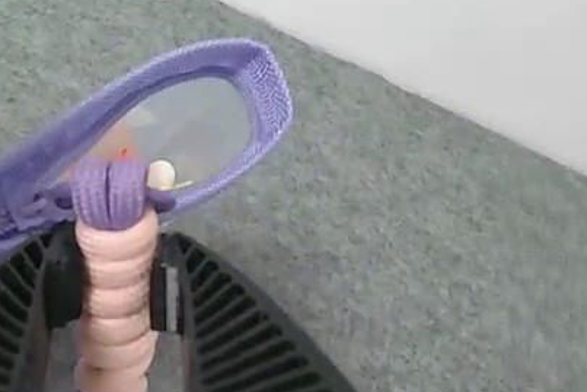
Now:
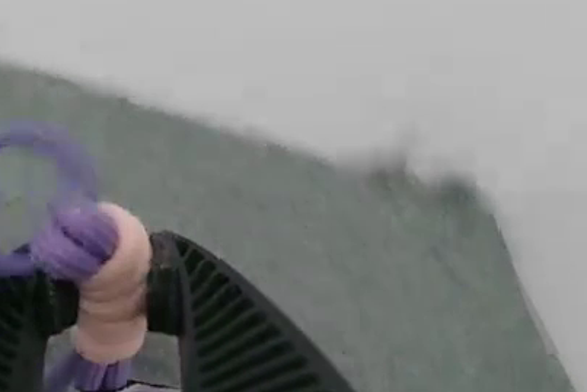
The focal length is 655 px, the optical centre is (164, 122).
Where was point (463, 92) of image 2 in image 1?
out of view
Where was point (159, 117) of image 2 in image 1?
[464, 113]
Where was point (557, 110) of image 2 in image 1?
out of view
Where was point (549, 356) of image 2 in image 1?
out of view
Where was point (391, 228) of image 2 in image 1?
out of view
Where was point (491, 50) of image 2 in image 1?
out of view
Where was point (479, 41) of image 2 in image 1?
out of view
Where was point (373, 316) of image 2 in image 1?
out of view
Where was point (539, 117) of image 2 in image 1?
out of view
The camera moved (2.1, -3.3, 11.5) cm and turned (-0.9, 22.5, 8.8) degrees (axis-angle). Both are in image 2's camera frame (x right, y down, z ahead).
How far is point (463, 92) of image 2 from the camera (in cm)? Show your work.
Match in image 1: out of view, so can't triangulate
Estimated depth ~ 48.8 cm
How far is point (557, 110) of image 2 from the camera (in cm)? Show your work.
Match in image 1: out of view, so can't triangulate
Estimated depth ~ 50.7 cm
